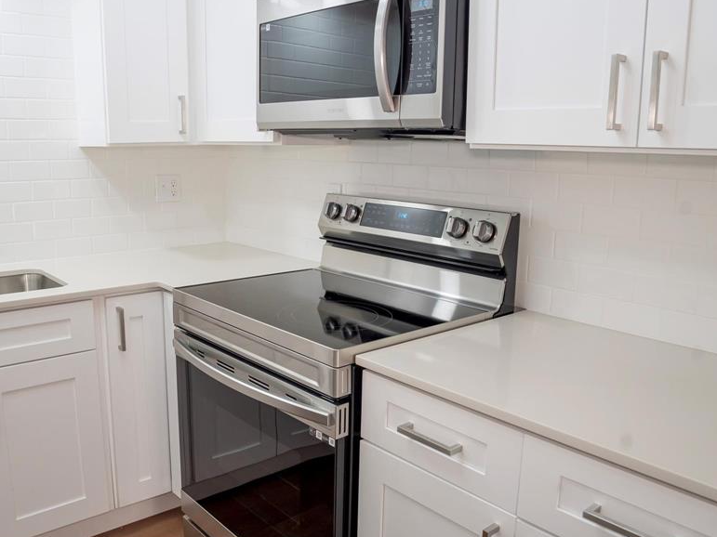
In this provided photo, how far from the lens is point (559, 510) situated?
1.16 metres

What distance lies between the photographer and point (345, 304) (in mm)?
1890

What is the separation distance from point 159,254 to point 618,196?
5.85 ft

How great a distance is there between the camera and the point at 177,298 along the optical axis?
6.62ft

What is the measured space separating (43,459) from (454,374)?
1.44 meters

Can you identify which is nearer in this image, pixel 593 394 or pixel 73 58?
pixel 593 394

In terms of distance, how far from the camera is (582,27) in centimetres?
134

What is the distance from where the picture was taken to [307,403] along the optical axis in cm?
152

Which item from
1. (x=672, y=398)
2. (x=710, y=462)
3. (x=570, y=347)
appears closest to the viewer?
(x=710, y=462)

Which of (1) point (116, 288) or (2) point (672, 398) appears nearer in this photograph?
(2) point (672, 398)

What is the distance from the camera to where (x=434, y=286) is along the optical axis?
1916 mm

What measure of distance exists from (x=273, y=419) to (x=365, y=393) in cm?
32

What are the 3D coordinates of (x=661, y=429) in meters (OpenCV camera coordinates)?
(0.50, 0.27, 1.12)

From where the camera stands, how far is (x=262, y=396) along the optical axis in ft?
5.43

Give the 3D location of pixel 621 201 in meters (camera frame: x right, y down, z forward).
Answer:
(0.64, -0.16, 1.63)

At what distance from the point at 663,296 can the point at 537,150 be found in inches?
17.9

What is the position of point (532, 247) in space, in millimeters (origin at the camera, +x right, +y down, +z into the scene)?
(472, -57, 1821)

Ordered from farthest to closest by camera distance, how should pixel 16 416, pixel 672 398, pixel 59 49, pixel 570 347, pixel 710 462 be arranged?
pixel 59 49 > pixel 16 416 > pixel 570 347 > pixel 672 398 > pixel 710 462

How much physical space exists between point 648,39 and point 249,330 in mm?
1105

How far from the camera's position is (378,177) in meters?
2.24

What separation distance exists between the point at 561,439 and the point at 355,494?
23.2 inches

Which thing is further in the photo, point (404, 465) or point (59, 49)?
point (59, 49)

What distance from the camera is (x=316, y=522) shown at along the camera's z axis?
5.15 ft
